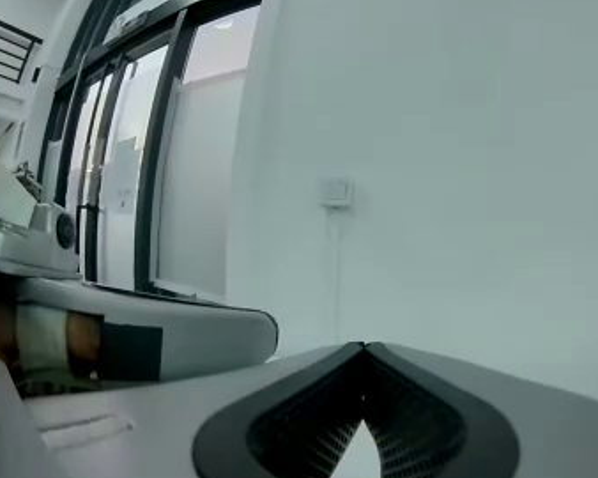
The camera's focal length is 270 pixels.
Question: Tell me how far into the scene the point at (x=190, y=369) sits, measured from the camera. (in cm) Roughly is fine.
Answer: About 9 centimetres.

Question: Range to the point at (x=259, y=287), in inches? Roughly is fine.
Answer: The depth is 33 inches.

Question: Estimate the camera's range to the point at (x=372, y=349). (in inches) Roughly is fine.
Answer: I'd estimate 4 inches.

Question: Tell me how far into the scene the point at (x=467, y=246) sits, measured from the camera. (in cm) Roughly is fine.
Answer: 57 centimetres or so.

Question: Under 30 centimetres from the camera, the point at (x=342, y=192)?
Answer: nope

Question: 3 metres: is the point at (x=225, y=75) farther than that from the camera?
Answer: nope

